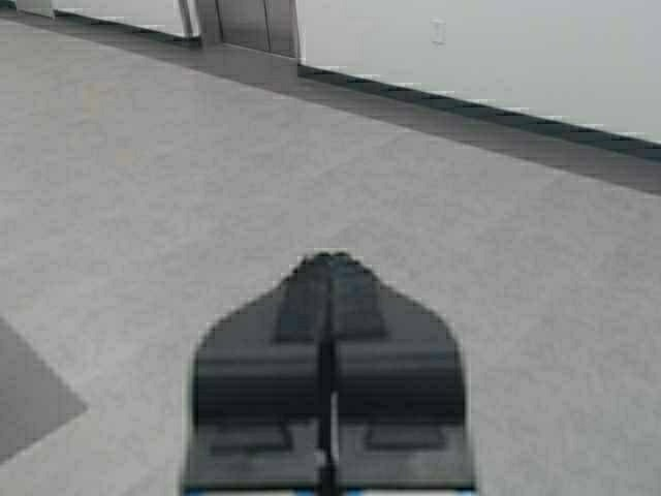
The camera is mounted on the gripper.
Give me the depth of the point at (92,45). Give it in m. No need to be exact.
4.8 metres
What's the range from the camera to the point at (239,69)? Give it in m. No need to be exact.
4.1 metres
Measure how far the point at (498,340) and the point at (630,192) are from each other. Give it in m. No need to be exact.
1.1 metres
